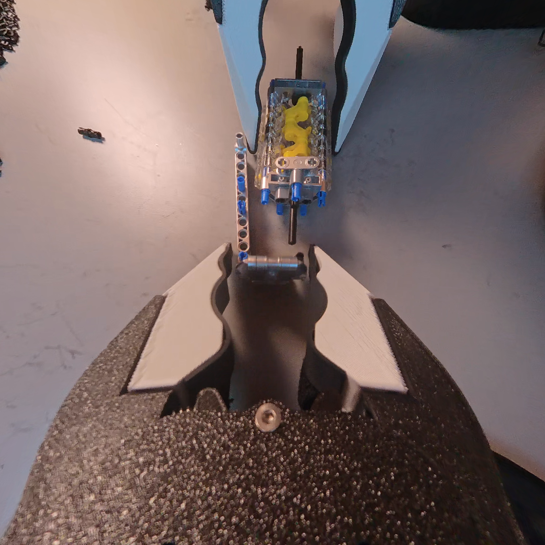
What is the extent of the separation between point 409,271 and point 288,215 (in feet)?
0.296

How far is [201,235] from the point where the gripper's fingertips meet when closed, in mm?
51

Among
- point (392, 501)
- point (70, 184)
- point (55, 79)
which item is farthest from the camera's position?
point (55, 79)

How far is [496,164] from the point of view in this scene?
0.564 ft

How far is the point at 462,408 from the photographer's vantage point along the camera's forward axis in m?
0.058

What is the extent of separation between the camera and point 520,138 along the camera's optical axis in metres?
0.177

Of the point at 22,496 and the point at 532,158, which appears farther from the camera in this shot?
the point at 532,158

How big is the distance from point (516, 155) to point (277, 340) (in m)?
0.227

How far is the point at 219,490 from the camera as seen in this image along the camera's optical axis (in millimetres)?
42

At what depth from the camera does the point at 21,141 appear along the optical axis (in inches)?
6.83

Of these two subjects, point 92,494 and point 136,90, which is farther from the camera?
point 136,90

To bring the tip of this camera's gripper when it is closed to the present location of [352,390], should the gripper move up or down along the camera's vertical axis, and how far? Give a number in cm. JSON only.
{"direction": "down", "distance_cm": 4.7}

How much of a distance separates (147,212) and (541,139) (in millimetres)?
303

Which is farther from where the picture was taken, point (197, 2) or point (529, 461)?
point (197, 2)

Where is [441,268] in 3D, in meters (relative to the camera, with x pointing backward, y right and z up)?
(-0.154, 0.113, 0.003)

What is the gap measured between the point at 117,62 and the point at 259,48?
152mm

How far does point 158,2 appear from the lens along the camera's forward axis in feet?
0.682

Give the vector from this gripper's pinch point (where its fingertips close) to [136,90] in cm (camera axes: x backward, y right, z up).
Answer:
(-3.3, -11.1, 13.4)

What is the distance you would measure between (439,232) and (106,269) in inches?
9.00

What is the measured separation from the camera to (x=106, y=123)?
7.02 inches

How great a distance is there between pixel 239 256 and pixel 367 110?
0.160 metres

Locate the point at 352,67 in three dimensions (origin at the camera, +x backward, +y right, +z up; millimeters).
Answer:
(-130, 45, 116)

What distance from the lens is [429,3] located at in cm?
19.2

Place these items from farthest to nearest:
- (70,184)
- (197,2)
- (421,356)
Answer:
1. (197,2)
2. (70,184)
3. (421,356)

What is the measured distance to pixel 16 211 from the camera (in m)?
0.161

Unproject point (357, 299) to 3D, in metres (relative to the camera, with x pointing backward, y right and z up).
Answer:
(-0.093, 0.035, -0.011)

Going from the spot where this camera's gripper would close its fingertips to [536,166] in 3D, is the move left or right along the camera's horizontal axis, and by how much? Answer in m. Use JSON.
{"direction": "right", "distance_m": 0.198}
